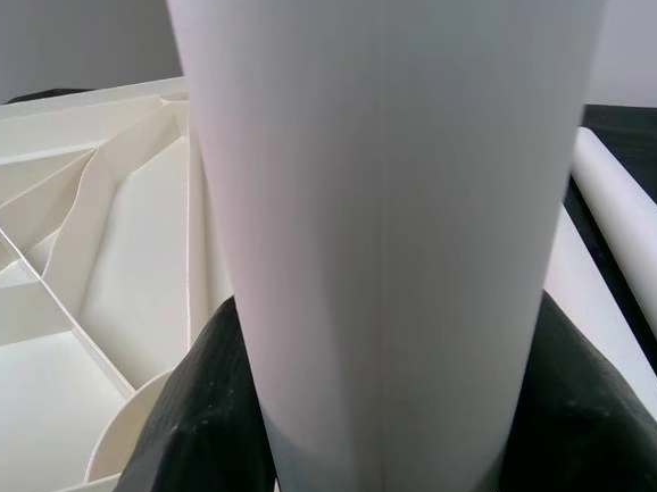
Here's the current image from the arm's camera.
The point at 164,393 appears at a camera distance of 6.3 cm.
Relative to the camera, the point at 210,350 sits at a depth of 6.6 cm.
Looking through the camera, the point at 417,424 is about 5.5 cm away.
